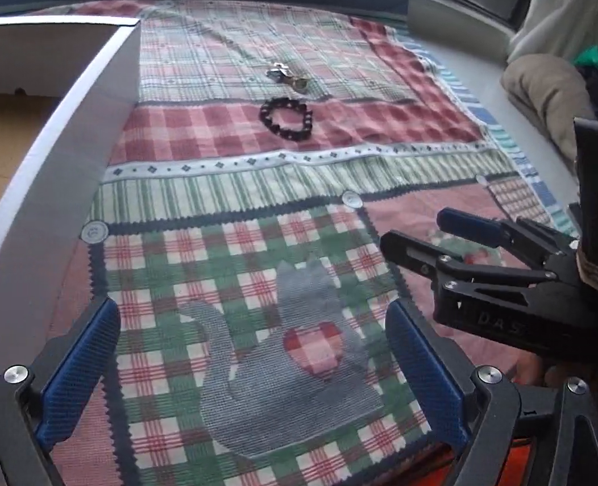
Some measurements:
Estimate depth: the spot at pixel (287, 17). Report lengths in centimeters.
57.9 centimeters
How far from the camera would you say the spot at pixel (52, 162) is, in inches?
6.6 inches
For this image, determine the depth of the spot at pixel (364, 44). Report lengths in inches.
24.1 inches
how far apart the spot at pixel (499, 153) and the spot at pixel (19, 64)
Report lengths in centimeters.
72.1 centimeters
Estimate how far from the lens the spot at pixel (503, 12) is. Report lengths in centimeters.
100.5 centimeters
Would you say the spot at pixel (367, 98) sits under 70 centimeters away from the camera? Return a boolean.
true
